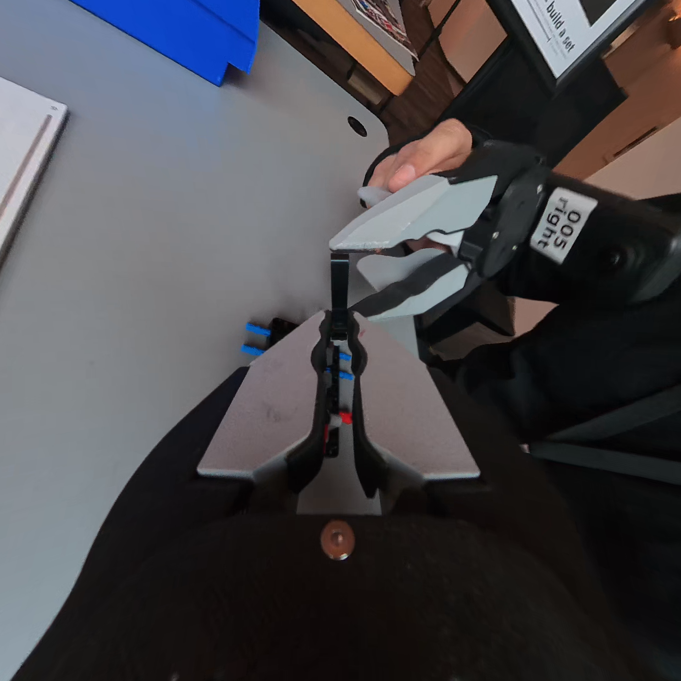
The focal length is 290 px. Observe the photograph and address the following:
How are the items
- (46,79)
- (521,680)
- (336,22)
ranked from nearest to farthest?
(521,680), (46,79), (336,22)

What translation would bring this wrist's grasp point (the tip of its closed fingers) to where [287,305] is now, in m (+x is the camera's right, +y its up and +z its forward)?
(-0.040, 0.012, 0.068)

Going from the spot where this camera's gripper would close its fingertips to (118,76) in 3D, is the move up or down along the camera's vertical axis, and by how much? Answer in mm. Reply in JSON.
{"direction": "up", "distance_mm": 181}

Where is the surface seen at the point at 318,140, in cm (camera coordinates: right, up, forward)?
(-2.6, 23.5, 33.6)

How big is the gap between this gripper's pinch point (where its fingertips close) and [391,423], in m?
0.086

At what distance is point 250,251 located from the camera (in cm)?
22.0

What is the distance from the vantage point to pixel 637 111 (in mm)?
3472

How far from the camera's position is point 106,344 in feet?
0.479

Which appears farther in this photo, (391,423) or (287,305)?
(287,305)

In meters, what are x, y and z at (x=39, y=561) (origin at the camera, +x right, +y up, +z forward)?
(-0.114, -0.084, 0.108)

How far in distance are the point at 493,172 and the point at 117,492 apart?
239 millimetres

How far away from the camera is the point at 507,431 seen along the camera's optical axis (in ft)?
0.977

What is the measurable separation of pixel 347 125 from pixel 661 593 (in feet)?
1.795

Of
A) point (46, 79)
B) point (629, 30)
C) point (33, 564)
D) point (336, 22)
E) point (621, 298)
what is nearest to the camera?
point (33, 564)

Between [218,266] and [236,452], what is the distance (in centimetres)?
16.4

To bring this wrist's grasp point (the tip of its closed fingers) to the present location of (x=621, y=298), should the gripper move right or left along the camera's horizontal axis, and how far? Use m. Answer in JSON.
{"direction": "right", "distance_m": 0.156}

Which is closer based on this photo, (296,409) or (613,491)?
(296,409)

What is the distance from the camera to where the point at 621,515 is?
21.6 centimetres

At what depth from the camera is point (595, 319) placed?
283 mm

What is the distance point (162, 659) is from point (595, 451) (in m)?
0.313

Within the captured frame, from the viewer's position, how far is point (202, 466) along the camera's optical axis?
6.5cm

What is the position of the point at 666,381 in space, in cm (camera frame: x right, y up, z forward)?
(25.8, -3.2, 22.5)

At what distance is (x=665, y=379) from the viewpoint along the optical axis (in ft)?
0.742

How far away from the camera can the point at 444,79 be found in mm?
3929

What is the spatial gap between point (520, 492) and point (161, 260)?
20.7 centimetres

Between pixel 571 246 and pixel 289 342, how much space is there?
18.9cm

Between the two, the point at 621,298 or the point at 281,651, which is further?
the point at 621,298
